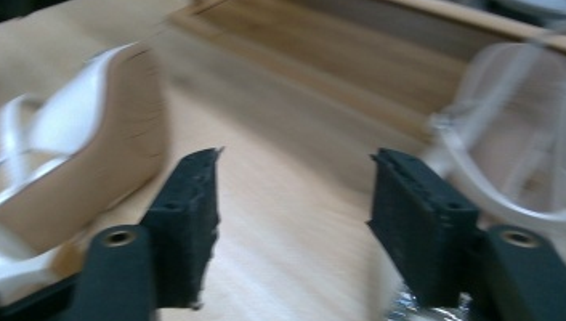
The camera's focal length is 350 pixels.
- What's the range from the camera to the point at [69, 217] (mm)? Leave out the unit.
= 197
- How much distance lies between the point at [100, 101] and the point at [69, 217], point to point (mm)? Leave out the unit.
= 70
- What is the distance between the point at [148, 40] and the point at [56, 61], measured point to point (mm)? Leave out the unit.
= 96
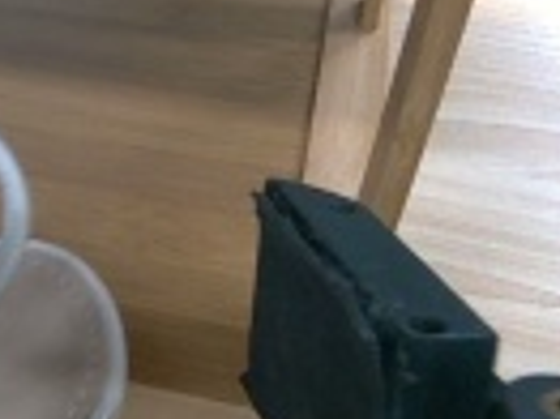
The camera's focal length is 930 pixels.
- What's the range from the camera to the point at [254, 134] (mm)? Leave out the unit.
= 272
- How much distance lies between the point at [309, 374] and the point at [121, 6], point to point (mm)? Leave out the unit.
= 243
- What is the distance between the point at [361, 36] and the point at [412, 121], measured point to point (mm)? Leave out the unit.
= 145
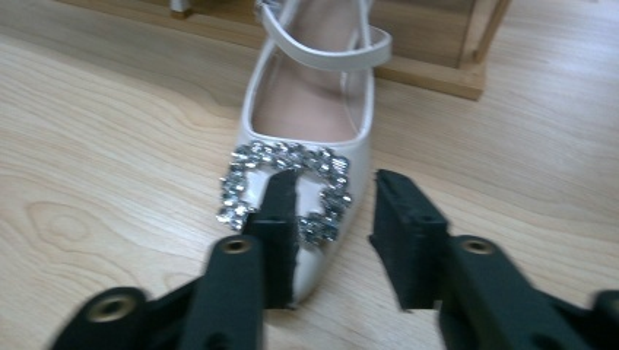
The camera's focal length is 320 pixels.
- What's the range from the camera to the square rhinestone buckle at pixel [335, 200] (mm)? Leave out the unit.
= 128
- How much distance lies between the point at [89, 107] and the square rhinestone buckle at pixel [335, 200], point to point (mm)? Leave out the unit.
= 207
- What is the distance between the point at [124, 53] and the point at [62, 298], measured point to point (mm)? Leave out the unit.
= 214
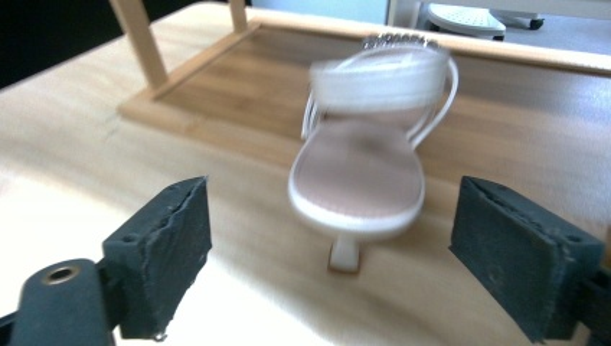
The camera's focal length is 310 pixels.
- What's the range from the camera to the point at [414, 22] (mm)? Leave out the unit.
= 1689
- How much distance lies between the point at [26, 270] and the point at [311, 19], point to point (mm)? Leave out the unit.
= 368
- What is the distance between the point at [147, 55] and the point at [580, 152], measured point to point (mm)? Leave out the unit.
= 333
